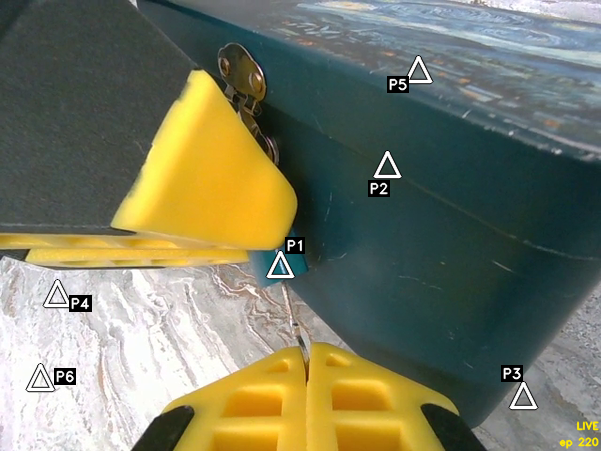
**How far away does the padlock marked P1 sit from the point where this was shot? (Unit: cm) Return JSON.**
{"estimate_cm": 9.8}

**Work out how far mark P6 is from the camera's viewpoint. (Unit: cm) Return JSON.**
{"estimate_cm": 19.2}

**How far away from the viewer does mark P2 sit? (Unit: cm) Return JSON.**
{"estimate_cm": 7.0}

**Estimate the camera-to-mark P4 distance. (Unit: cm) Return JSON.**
{"estimate_cm": 22.1}

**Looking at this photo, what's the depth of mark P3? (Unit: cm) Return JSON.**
{"estimate_cm": 13.9}

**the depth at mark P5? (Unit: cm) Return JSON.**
{"estimate_cm": 6.5}

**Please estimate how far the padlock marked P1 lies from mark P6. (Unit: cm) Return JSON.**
{"estimate_cm": 17.7}

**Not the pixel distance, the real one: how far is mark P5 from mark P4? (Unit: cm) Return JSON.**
{"estimate_cm": 24.0}

